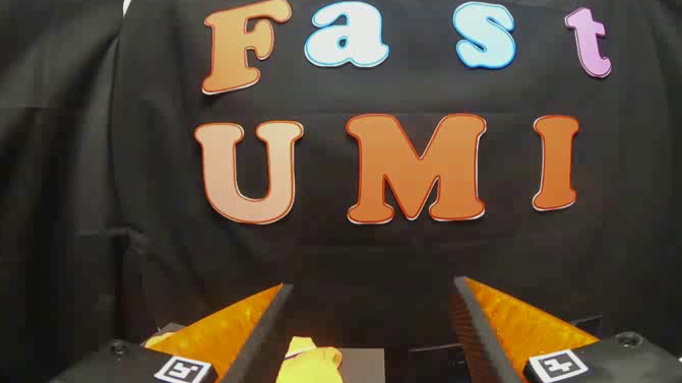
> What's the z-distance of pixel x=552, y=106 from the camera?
0.808 m
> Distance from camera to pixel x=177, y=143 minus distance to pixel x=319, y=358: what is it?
0.431 m
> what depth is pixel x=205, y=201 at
0.925 m
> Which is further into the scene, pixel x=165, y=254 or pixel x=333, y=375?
pixel x=165, y=254
